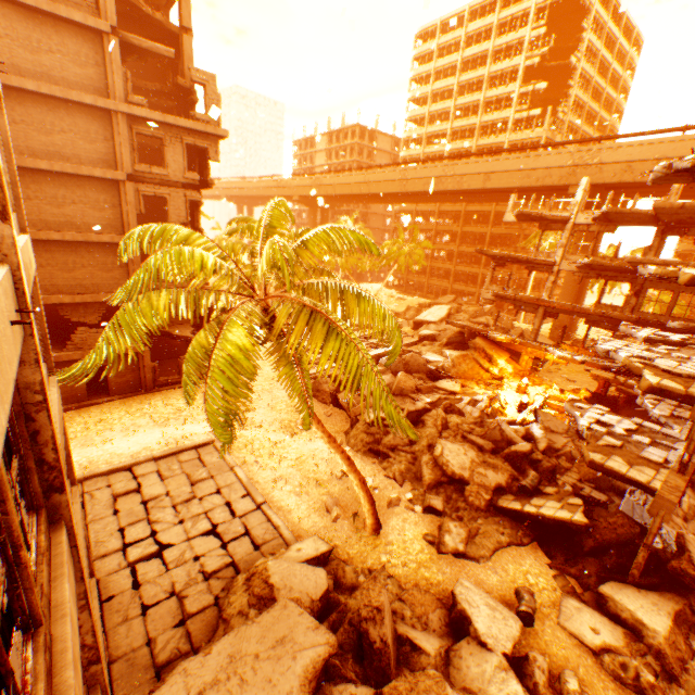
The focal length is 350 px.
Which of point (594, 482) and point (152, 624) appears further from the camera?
point (594, 482)

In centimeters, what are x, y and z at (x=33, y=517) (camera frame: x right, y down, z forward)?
(-327, 177, 361)

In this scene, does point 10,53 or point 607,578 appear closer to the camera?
point 607,578

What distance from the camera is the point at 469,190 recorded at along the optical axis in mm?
38469

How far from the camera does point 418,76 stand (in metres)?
57.6

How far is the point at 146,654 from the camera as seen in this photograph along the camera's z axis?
8.34 meters

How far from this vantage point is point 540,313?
84.0 feet

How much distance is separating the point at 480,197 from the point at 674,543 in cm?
4140

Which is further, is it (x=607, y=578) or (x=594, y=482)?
(x=594, y=482)

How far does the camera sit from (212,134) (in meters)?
19.8

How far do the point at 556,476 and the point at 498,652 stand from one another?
8.68 meters

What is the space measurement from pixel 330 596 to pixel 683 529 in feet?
40.1

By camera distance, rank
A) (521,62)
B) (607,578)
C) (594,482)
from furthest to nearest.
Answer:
1. (521,62)
2. (594,482)
3. (607,578)

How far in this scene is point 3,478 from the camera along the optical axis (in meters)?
2.34

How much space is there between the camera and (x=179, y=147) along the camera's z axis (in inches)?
760

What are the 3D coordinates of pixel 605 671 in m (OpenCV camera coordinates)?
(6.69, 8.41, 9.02)

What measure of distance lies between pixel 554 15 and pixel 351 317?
61.7 metres

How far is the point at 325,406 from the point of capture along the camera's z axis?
70.0 feet

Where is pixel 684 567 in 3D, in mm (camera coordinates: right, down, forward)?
(9665, 6303, 9961)

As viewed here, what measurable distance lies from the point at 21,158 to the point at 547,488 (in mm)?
26543

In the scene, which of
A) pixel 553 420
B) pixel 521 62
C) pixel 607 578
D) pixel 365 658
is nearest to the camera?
pixel 365 658

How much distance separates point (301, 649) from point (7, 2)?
81.8 ft

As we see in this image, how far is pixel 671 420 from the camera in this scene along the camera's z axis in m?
14.2
